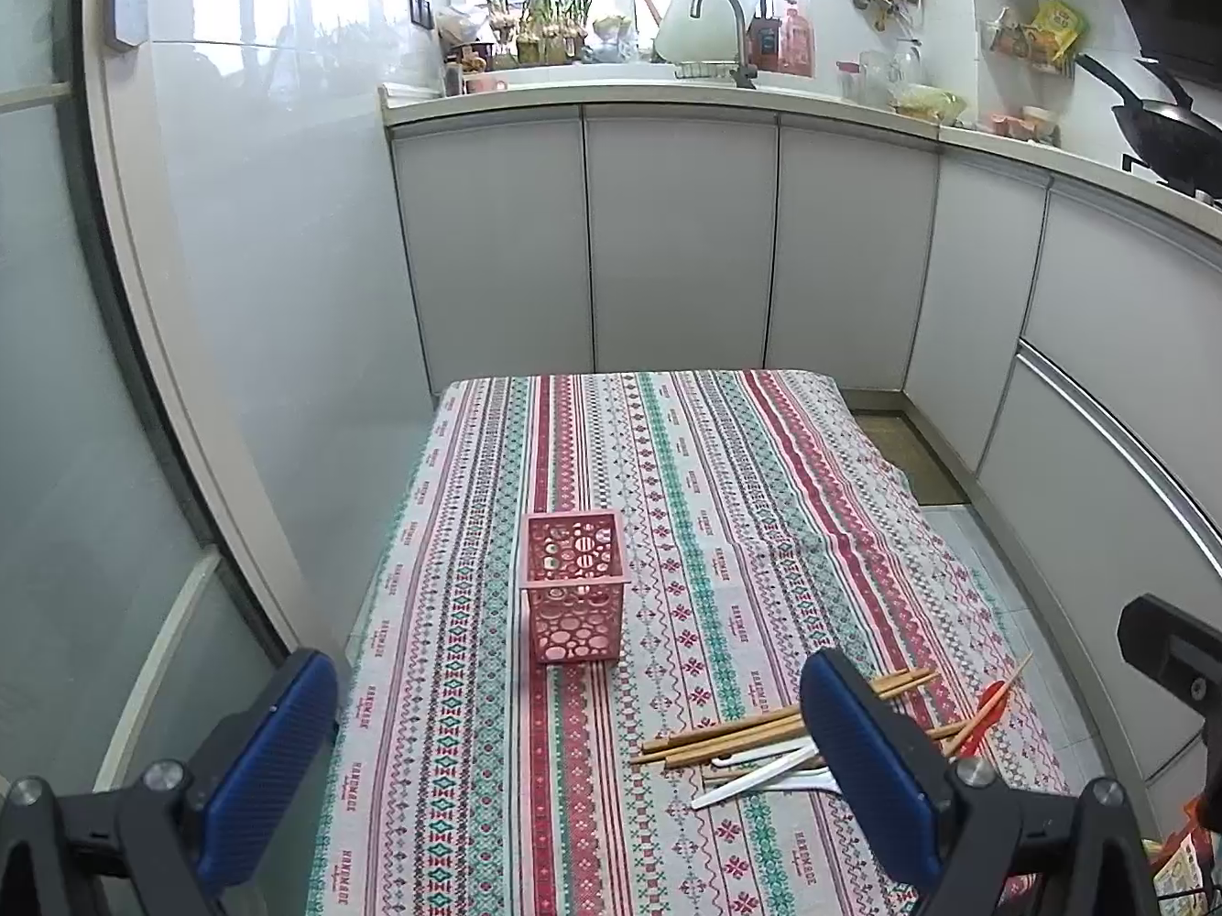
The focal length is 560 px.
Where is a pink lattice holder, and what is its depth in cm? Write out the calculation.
Location: (573, 550)
Edges: (572, 511), (579, 662)
Apparent size = sqrt((579 - 572)**2 + (662 - 511)**2) = 151 px
True size ~ 12.1 cm
Depth = focal length * true size / apparent size = 560 * 12.1 / 151 = 44.9 cm
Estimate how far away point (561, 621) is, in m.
0.407
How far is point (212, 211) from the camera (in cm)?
47.6
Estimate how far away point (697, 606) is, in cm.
48.5
